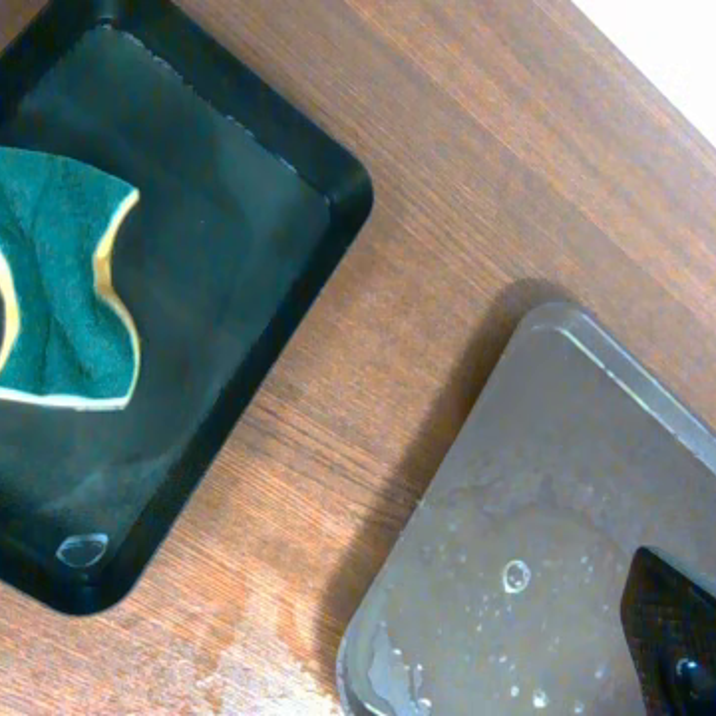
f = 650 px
Relative to my fingertips, how far to the side is the dark-green-and-yellow sponge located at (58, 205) (inches)?

left: 4.7 inches

How far forward until the jaws are level with the dark-green-and-yellow sponge (inches)?

9.2 inches

